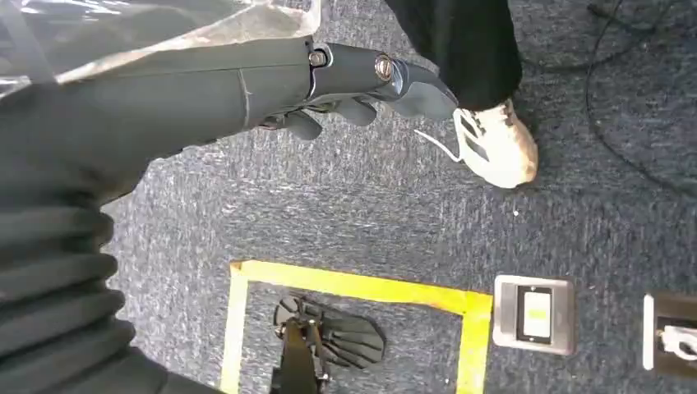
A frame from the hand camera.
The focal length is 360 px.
* **distance camera to the surface at (528, 252):** 0.608 m
* **distance camera to the surface at (399, 362):** 0.677 m
* **distance camera to the surface at (329, 190):** 0.747 m
* **distance camera to the surface at (454, 128):** 0.661 m
* **distance camera to the surface at (420, 277):** 0.672 m
* **distance camera to the surface at (455, 369):** 0.642 m
* **straight-line distance the surface at (420, 277) to the surface at (329, 190):** 0.253 m
* **camera depth of the surface at (236, 152):** 0.834 m
